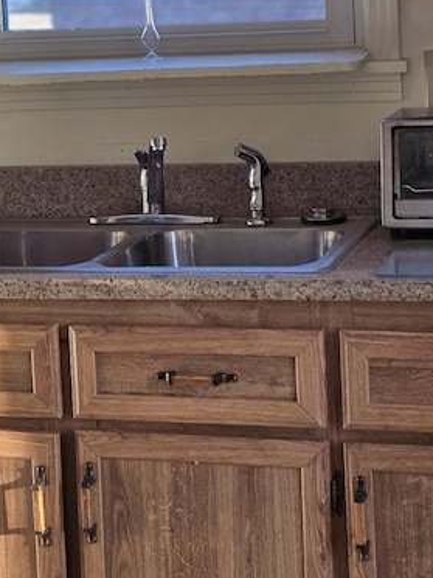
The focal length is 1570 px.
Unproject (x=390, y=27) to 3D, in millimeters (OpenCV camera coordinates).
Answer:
(326, -489, 2935)

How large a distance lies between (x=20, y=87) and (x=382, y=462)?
3.78ft

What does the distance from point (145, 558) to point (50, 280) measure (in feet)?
1.55

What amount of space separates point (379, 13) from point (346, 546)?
102 centimetres

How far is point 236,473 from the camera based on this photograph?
8.17ft

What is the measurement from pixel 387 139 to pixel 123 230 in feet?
1.85

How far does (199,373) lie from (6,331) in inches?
12.6

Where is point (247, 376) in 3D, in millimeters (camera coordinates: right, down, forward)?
(47, 135, 2461)

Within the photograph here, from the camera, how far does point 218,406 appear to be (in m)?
2.48

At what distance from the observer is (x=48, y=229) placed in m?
3.00

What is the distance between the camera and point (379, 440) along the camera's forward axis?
242 cm

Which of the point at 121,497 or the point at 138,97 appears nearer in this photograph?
the point at 121,497

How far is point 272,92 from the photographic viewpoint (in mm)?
3010

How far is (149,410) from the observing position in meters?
2.50

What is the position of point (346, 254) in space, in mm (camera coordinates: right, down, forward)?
(213, -58, 2589)

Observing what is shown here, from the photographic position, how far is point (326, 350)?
2419 millimetres

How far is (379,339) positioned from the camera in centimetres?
239

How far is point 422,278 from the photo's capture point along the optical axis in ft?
7.76

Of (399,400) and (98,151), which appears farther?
(98,151)

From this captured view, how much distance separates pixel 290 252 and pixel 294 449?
54cm

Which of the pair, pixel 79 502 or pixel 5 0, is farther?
pixel 5 0
